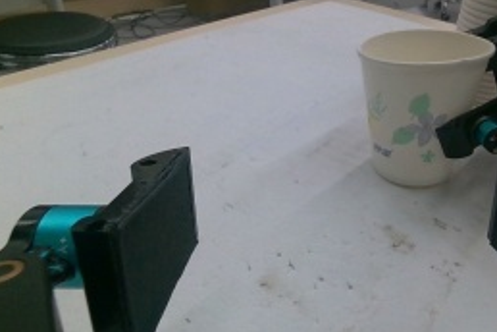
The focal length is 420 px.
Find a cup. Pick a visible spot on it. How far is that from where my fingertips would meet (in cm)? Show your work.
Where the fingertips would meet: pixel (342, 197), depth ≈ 11.4 cm
Cup: pixel (424, 66), depth ≈ 22.3 cm
Ahead = object depth − fingertip depth = 22.3 − 11.4 = 10.9 cm
Right of the fingertips ≈ 5.4 cm
Down from the fingertips ≈ -6.3 cm
Distance = √(ahead² + right² + down²) = √(10.9² + 5.4² + (-6.3)²) = 13.7 cm
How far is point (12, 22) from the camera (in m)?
1.075
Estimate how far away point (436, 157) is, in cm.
25.6
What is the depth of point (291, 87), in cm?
38.1
